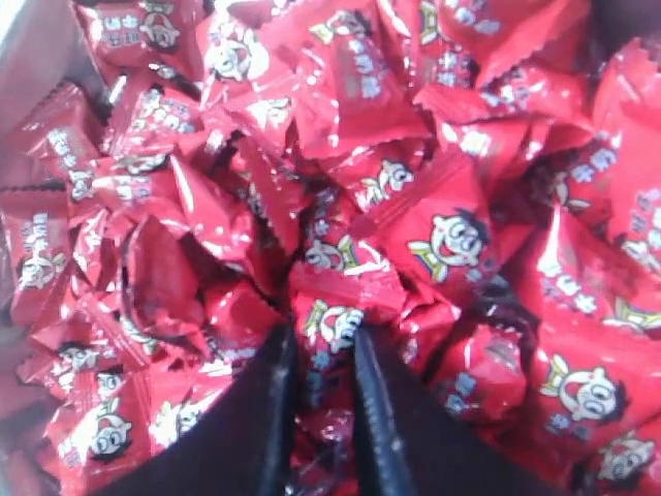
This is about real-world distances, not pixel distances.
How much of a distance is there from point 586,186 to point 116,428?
0.459 ft

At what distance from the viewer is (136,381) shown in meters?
0.15

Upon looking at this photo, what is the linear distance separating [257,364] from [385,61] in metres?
0.07

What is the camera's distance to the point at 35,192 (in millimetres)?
175

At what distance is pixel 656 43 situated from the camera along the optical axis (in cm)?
9.6

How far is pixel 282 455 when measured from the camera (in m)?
0.08

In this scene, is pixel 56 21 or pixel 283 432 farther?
pixel 56 21

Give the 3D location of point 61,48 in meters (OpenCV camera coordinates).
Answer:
(-0.085, -0.057, 0.164)

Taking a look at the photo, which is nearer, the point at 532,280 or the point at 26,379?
the point at 532,280

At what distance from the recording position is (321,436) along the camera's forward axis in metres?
0.11

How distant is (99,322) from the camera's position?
148mm

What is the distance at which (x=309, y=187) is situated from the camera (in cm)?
12.9

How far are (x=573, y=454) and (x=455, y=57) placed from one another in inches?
3.58

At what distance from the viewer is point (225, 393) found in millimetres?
86

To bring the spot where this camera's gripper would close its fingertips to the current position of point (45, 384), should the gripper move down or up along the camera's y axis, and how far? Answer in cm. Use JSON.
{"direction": "down", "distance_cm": 2.2}

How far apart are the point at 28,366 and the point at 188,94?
108 mm

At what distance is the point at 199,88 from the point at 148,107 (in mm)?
17

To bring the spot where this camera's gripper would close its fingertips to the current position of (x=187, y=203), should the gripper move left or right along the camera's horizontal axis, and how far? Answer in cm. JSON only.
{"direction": "left", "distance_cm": 3.4}

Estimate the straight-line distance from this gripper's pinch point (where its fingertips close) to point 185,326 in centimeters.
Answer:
3.4

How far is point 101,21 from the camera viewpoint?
0.15m

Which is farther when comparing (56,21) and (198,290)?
(56,21)

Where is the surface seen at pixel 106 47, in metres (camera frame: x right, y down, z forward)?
(-0.066, -0.053, 0.152)

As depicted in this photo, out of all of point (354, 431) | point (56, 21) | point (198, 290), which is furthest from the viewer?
point (56, 21)

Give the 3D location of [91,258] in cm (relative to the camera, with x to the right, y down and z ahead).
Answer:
(-7.6, 1.0, 16.4)

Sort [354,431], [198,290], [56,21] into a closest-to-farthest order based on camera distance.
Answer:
[354,431], [198,290], [56,21]

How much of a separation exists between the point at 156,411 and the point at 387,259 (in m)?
0.08

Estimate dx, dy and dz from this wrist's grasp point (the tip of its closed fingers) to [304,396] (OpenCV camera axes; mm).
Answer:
(-5, 4, -12)
